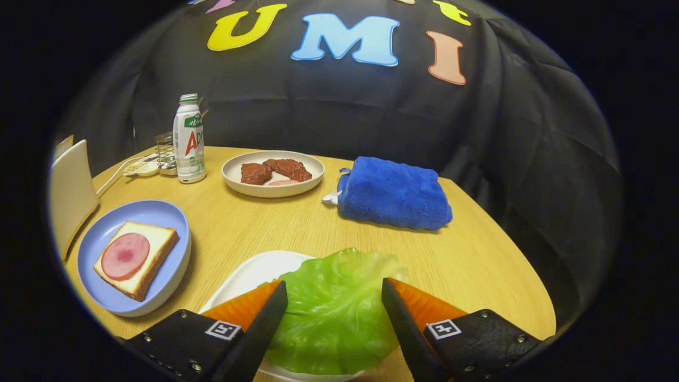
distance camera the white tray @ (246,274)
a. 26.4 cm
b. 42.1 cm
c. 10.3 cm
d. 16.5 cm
d
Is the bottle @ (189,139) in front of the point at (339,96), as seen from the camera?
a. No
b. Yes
b
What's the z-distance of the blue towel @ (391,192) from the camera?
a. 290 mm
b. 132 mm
a
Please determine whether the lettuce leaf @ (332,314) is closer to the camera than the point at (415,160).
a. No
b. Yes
b
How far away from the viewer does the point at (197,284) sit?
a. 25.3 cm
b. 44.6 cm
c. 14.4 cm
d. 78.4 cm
c
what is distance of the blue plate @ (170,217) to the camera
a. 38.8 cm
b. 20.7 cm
b
